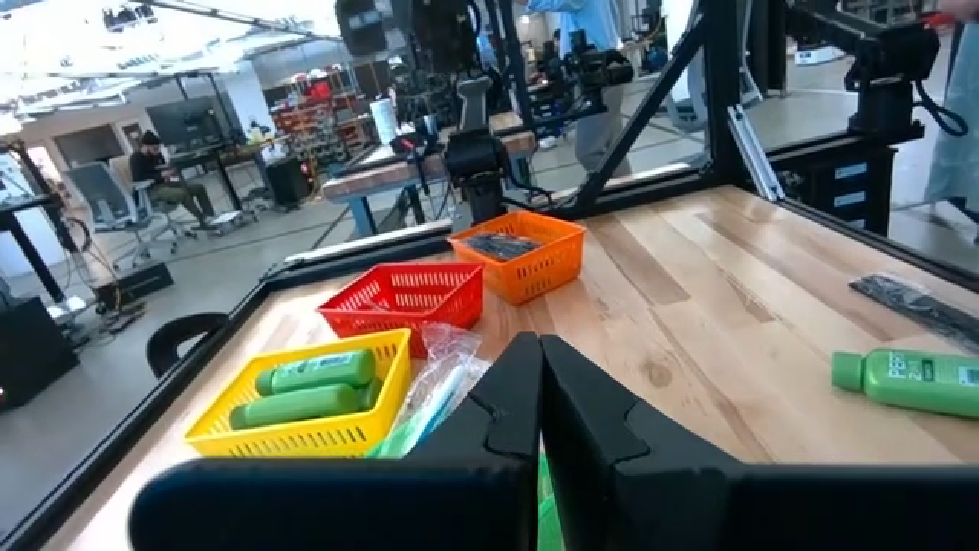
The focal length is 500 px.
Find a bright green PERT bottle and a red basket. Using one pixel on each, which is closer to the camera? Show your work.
Bright green PERT bottle: pixel (909, 380), depth ≈ 28.1 cm
Red basket: pixel (406, 296), depth ≈ 58.0 cm
Depths: 28.1 < 58.0
Closer to the camera: bright green PERT bottle
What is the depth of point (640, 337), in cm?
42.6
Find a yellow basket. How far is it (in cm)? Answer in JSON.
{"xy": [344, 435], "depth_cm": 33.8}
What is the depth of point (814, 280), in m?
0.440
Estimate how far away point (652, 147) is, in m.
3.539
